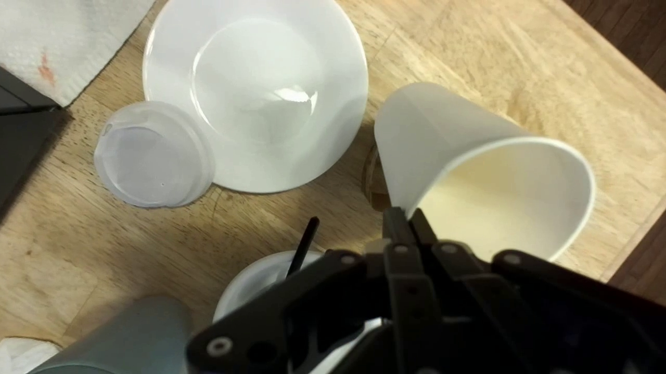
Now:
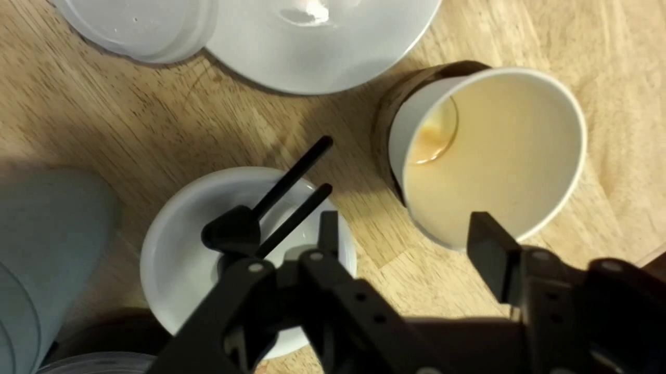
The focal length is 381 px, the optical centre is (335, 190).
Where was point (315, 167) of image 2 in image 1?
[319, 236]
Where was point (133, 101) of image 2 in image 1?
[177, 234]
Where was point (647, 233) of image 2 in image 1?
[641, 193]
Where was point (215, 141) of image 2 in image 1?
[242, 242]
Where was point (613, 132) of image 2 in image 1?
[562, 122]
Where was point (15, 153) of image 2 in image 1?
[111, 297]
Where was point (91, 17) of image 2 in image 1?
[134, 193]
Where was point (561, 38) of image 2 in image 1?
[480, 70]
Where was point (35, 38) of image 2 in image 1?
[103, 215]
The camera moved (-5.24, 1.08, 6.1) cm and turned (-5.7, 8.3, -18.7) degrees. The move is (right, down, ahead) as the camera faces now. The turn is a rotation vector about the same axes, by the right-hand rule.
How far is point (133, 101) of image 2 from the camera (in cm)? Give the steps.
In image 1: (177, 234)
Lens distortion: small
With the camera's turn undone = (177, 234) rotated by (5.7, -8.3, 18.7) degrees = (108, 132)
Parallax in y = 132 - 101 = 31 px
Pixels from centre = 132 - 190 = -58 px
Depth = (focal length * move down - pixels from centre * move ahead) / parallax = (381 * 1.08 - (-58) * 6.1) / 31 = (411.48 - (-353.8)) / 31 = 765.28 / 31 = 24.7 cm
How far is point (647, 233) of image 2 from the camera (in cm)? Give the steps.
In image 1: (641, 193)
Lens distortion: small
With the camera's turn undone = (641, 193) rotated by (5.7, -8.3, 18.7) degrees = (549, 237)
Parallax in x = 549 - 647 = -98 px
Pixels from centre = 549 - 335 = 214 px
Depth = (focal length * move right - pixels from centre * move ahead) / parallax = (381 * (-5.24) - 214 * 6.1) / (-98) = (-1996.44 - 1305.4) / (-98) = -3301.84 / (-98) = 33.7 cm
